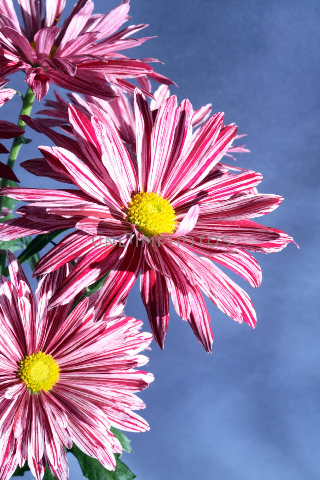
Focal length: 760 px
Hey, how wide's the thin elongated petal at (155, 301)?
0.006 m

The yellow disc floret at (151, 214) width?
0.015 m

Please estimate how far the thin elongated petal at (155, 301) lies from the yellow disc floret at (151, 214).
0.029 m

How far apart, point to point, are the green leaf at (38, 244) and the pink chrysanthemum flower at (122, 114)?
0.065 m

